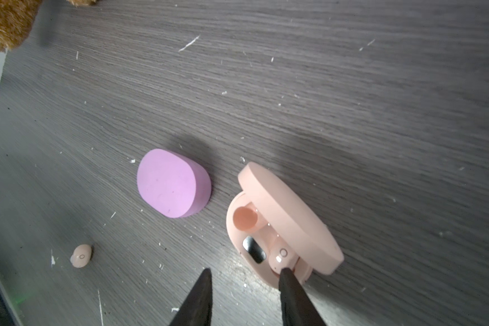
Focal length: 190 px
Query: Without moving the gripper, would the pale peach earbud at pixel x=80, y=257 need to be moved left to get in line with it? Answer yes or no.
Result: No.
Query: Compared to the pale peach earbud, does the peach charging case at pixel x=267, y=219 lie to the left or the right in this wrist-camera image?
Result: Right.
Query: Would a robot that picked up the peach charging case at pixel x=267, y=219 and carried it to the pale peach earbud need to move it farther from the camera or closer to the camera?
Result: Farther.
